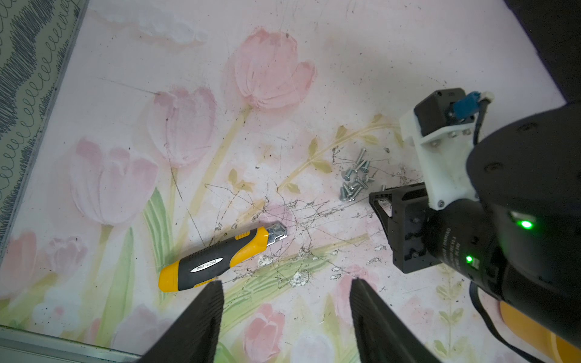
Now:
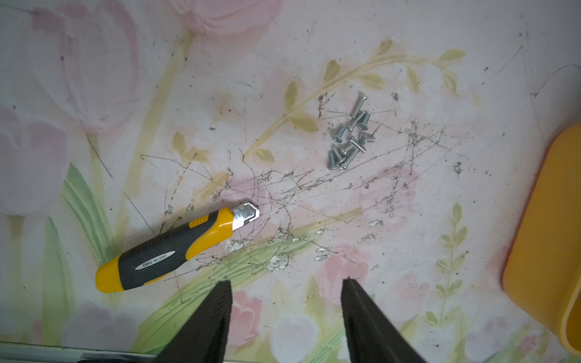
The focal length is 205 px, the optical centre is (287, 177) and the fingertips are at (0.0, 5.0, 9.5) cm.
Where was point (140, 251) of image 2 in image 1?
[196, 257]
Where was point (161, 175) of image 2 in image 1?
[217, 199]
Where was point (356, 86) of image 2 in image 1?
[359, 142]
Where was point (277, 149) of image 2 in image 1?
[302, 184]
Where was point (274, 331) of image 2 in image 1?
[294, 349]
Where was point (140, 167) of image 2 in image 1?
[203, 193]
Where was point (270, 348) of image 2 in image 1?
out of view
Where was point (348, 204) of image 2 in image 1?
[356, 230]
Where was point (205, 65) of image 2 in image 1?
[256, 126]
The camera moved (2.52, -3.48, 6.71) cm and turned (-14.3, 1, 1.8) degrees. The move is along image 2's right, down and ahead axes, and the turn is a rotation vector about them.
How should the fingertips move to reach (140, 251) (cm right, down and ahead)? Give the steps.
Match in image 1: (196, 257)
Lens distortion: small
With the camera's turn undone = (196, 257) rotated by (14.3, -1, -1.8) degrees = (199, 205)
Disparity in x = 199 − 140 = 59 px
Pixels from centre = 199 − 287 = -88 px
Depth = (focal length × move right − pixels from centre × move ahead) / disparity = (205 × 2.52 − (-88) × 6.71) / 59 = (516.6 − (-590.48)) / 59 = 1107.08 / 59 = 18.8 cm
Right of the camera ≈ -13.5 cm
Down from the camera ≈ 6.4 cm
Offset = (right, down, depth) − fingertips = (-13.5, 6.4, 18.8) − (0.0, 5.0, 9.5) = (-13.5, 1.4, 9.3) cm
Between the fingers? no
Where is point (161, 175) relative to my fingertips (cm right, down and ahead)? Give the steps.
Match in image 1: (217, 199)
Lens distortion: small
With the camera's turn undone = (217, 199) rotated by (14.3, -1, -1.8) degrees = (213, 150)
Disparity in x = 213 − 161 = 52 px
Pixels from centre = 213 − 287 = -74 px
Depth = (focal length × move right − pixels from centre × move ahead) / disparity = (205 × 2.52 − (-74) × 6.71) / 52 = (516.6 − (-496.54)) / 52 = 1013.14 / 52 = 19.5 cm
Right of the camera = (x − centre x) × depth / focal length = (161 − 287) × 19.5 / 205 = -12.0 cm
Down from the camera = (y − centre y) × depth / focal length = (175 − 177) × 19.5 / 205 = -0.2 cm
Offset = (right, down, depth) − fingertips = (-12.0, -0.2, 19.5) − (0.0, 5.0, 9.5) = (-12.0, -5.2, 10.0) cm
Between the fingers? no
